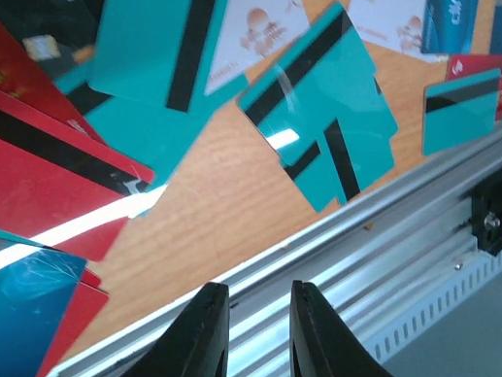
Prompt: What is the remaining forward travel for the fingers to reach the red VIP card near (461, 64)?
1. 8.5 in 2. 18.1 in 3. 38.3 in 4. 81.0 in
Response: 1

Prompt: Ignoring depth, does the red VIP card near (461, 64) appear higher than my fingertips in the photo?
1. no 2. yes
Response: 2

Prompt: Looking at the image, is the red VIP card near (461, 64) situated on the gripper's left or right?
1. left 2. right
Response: 2

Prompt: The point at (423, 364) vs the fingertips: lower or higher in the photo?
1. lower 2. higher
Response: 1

